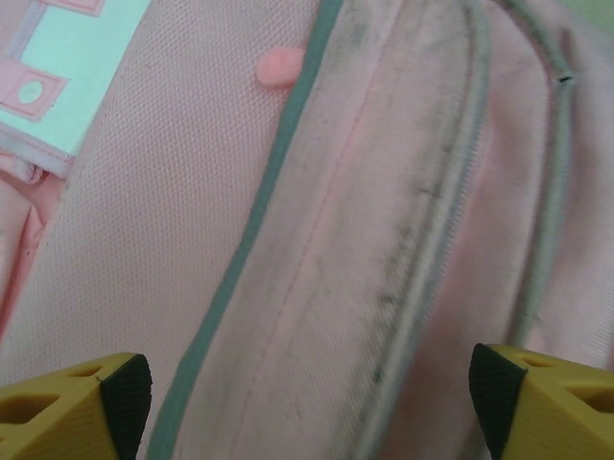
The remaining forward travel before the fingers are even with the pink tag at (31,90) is 12 centimeters.
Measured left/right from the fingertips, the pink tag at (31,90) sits 13 centimeters left.
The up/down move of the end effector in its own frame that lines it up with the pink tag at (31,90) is 5 centimeters up.
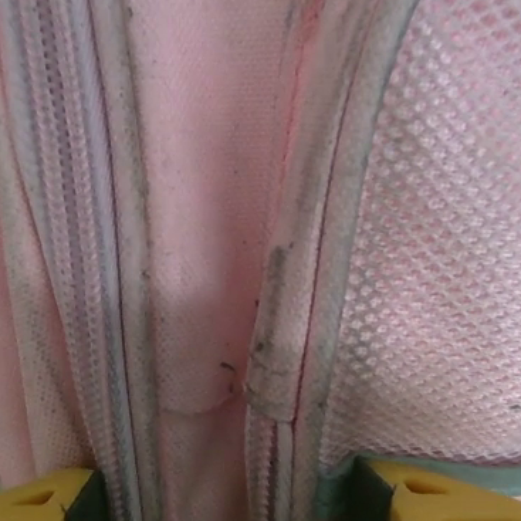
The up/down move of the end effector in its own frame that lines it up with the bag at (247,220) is 4 centimeters up.
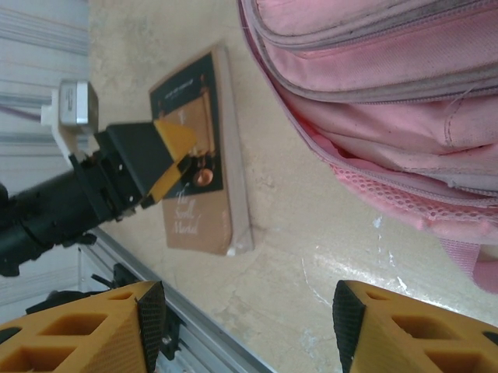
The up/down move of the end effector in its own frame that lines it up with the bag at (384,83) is 5 centimeters up.
